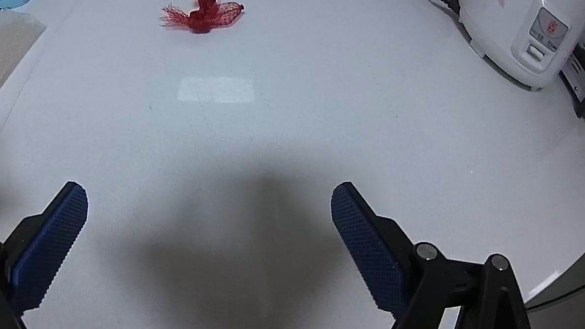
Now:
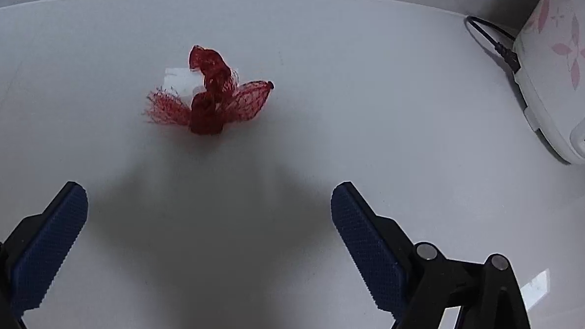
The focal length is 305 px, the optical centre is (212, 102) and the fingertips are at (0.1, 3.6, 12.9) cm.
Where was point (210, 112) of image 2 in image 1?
[201, 20]
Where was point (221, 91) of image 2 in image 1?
[208, 8]
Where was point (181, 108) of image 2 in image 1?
[182, 15]
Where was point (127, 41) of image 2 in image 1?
out of view
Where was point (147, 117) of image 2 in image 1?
[160, 21]
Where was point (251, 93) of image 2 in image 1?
[228, 10]
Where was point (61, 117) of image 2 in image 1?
[102, 30]
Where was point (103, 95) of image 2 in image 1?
[131, 17]
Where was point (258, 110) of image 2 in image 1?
[233, 21]
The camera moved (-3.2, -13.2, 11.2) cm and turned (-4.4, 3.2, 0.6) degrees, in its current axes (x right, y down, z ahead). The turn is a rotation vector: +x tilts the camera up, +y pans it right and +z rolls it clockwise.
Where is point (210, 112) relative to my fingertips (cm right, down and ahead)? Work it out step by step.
Same point in image 1: (201, 20)
Lens distortion: small
Corrected for the turn = (201, 20) rotated by (4.4, -3.2, -0.6) degrees = (182, -6)
Parallax in y = -6 - 112 = -118 px
Pixels from centre = -6 - 102 = -108 px
Depth = (focal length * move down - pixels from centre * move ahead) / parallax = (305 * (-13.2) - (-108) * 11.2) / (-118) = (-4026 - (-1209.6)) / (-118) = -2816.4 / (-118) = 23.9 cm
Right of the camera = (x - centre x) * depth / focal length = (210 - 212) * 23.9 / 305 = -0.2 cm
Down from the camera = (y - centre y) * depth / focal length = (112 - 102) * 23.9 / 305 = 0.8 cm
From the fingertips = (right, down, depth) - fingertips = (-0.2, 0.8, 23.9) - (0.1, 3.6, 12.9) = (-0.3, -2.8, 11.0) cm
Between the fingers? no
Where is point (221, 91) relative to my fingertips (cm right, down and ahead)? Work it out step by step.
Same point in image 1: (208, 8)
Lens distortion: small
Corrected for the turn = (208, 8) rotated by (4.4, -3.2, -0.6) degrees = (189, -18)
Parallax in y = -18 - 91 = -109 px
Pixels from centre = -18 - 102 = -120 px
Depth = (focal length * move down - pixels from centre * move ahead) / parallax = (305 * (-13.2) - (-120) * 11.2) / (-109) = (-4026 - (-1344)) / (-109) = -2682 / (-109) = 24.6 cm
Right of the camera = (x - centre x) * depth / focal length = (221 - 212) * 24.6 / 305 = 0.7 cm
Down from the camera = (y - centre y) * depth / focal length = (91 - 102) * 24.6 / 305 = -0.9 cm
From the fingertips = (right, down, depth) - fingertips = (0.7, -0.9, 24.6) - (0.1, 3.6, 12.9) = (0.6, -4.5, 11.7) cm
Between the fingers? no
